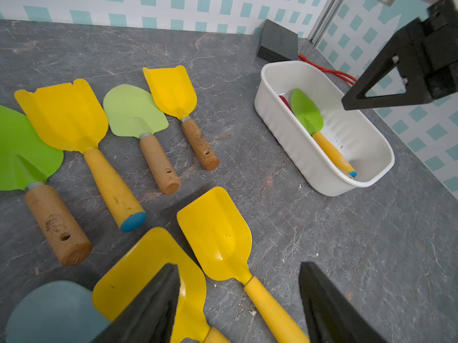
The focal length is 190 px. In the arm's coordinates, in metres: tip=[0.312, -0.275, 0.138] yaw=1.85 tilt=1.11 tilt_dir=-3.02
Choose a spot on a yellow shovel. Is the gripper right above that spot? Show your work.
Yellow shovel: at (156, 250)
Going straight down, the gripper lands at: (200, 292)
Offset right in the image ≈ -0.046 m
Offset up in the image ≈ 0.031 m
Image right, in the arm's axes = (cos(yaw), sin(yaw)) = (cos(1.85), sin(1.85)) = (-0.276, 0.961)
Image up, in the arm's axes = (-sin(yaw), cos(yaw)) = (-0.961, -0.276)
Move = offset right * image right + offset up * image up = -0.046 * (-0.276, 0.961) + 0.031 * (-0.961, -0.276) = (-0.017, -0.053) m
Target = tip + move = (0.312, -0.275) + (-0.017, -0.053) = (0.295, -0.328) m
Distance to move = sqrt((-0.017)^2 + (-0.053)^2) = 0.056 m
Lined up (within 0.02 m)? 0.056 >= 0.02, so no
